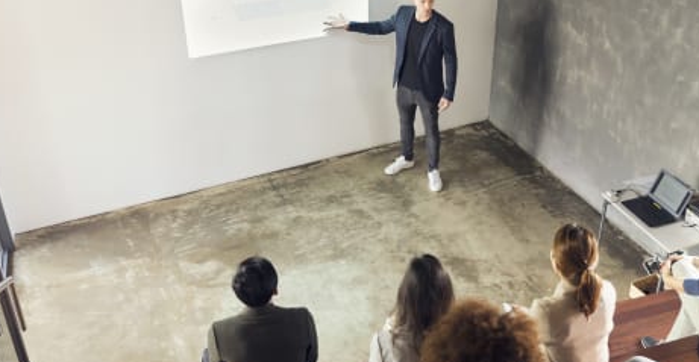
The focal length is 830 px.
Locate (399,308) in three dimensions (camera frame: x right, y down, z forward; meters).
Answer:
(0.18, 0.45, 2.94)

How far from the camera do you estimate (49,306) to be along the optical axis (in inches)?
220

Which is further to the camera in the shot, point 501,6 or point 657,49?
point 501,6

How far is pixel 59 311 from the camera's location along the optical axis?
18.2 feet

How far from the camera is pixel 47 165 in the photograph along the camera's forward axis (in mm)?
6043

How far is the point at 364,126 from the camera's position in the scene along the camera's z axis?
6.99 m

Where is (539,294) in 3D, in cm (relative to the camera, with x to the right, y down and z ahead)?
(128, 77, 554)

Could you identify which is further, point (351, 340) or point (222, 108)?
point (222, 108)

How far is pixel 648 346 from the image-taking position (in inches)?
158

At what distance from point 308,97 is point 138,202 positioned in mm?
1523

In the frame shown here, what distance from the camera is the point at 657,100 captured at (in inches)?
212

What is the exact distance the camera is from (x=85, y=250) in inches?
238

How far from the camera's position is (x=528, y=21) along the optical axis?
660 centimetres

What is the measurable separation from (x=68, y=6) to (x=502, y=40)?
3422mm

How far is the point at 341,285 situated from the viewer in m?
5.65

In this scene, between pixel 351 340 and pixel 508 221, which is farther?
pixel 508 221

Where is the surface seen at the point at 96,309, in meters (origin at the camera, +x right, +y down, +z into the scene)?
(-1.63, 0.84, 5.56)

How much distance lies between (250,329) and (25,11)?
3.26m

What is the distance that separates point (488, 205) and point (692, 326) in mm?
2670

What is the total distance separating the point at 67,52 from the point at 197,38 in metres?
0.87

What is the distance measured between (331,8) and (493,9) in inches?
58.9
